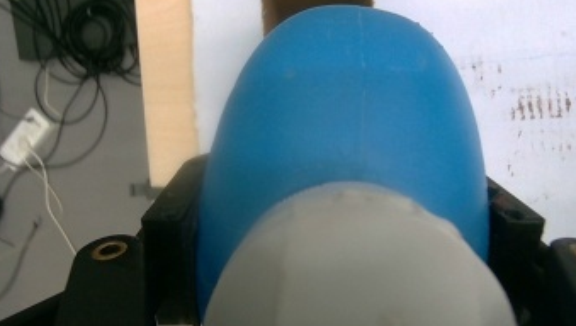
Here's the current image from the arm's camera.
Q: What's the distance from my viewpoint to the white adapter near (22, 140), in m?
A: about 1.27 meters
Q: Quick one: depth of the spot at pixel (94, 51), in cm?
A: about 117 centimeters
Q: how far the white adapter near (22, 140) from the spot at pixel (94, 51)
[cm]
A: about 42 centimeters
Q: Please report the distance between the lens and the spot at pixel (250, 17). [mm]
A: about 498 millimeters
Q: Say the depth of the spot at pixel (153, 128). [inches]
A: about 21 inches
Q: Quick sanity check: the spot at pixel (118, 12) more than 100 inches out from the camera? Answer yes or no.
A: no
